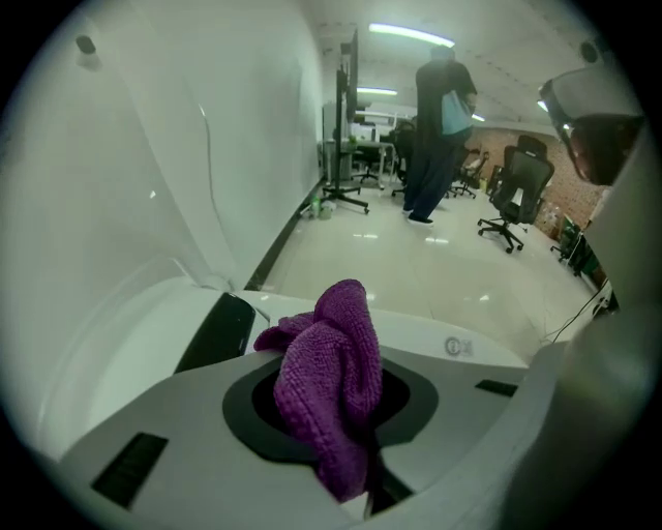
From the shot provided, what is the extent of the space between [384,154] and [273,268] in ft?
7.901

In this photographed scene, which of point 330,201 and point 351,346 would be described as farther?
point 330,201

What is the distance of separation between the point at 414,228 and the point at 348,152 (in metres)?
0.976

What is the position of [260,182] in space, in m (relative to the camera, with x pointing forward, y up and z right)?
(0.695, 0.409, -0.359)

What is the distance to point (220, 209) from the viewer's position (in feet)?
1.502

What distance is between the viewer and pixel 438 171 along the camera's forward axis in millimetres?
1066

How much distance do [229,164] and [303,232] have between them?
2.688ft

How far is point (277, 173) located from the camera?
34.60 inches

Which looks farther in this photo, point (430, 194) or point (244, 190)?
point (430, 194)

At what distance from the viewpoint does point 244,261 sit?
2.057 ft

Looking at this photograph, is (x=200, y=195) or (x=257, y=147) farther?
(x=257, y=147)

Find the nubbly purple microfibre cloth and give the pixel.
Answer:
(331, 382)

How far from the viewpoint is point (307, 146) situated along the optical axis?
1467 mm

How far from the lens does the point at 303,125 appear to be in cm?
123.8

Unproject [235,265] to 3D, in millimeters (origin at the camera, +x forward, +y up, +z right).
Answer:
(560, -6, -379)

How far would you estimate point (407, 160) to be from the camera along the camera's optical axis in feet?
5.101

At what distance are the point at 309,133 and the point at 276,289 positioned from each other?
1.773m

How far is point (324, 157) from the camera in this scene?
212.0 cm
